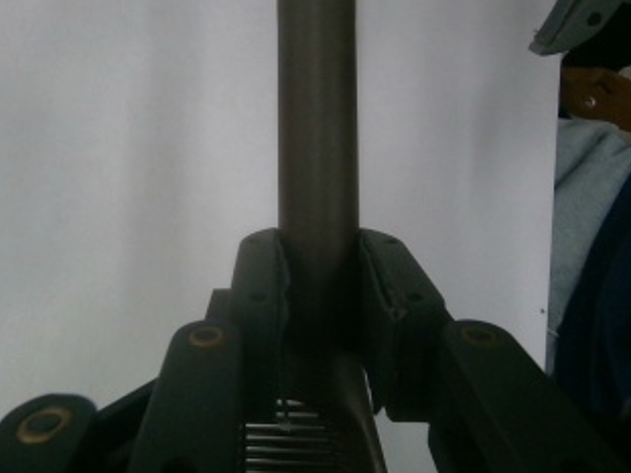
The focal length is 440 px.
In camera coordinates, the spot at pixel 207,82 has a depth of 7.2 inches.
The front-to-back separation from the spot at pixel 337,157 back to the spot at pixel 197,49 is 4.0 inches.
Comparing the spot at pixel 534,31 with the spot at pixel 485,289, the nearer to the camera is the spot at pixel 485,289.
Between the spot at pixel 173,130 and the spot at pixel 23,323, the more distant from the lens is the spot at pixel 173,130.
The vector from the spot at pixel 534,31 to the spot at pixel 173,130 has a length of 6.8 inches.
